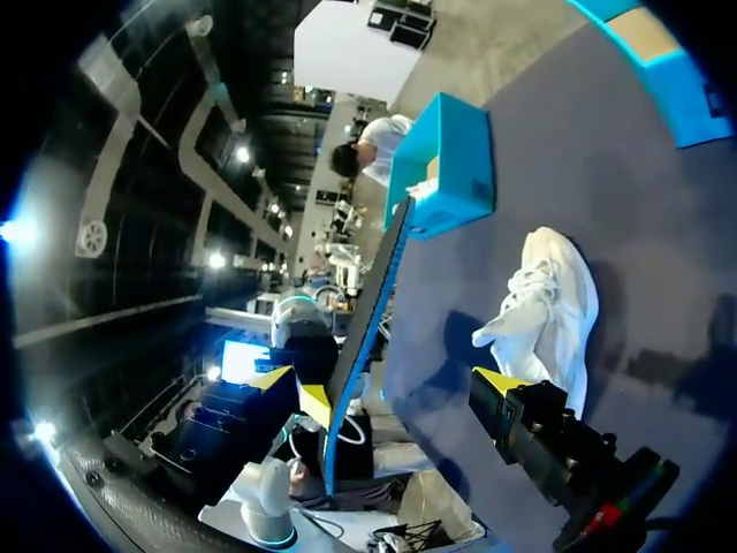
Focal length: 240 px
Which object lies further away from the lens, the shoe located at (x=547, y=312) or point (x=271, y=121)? point (x=271, y=121)
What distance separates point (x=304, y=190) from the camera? about 726 centimetres
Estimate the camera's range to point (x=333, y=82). about 430 centimetres
